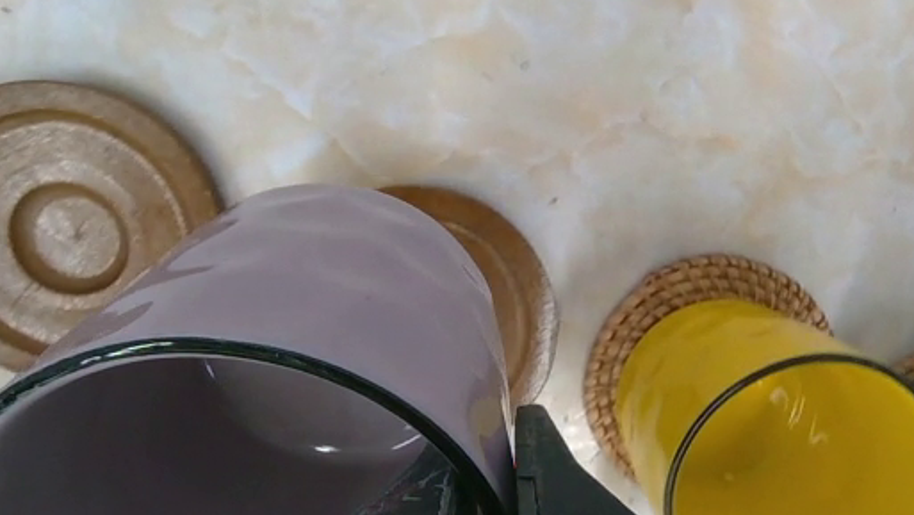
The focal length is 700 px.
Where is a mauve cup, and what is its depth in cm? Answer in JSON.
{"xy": [244, 400], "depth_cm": 17.1}
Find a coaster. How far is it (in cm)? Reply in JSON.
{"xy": [75, 186], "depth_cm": 24.4}
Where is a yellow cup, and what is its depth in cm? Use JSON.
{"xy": [767, 433], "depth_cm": 28.7}
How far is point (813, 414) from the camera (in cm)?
26.7
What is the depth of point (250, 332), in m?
0.095
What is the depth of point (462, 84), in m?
0.257
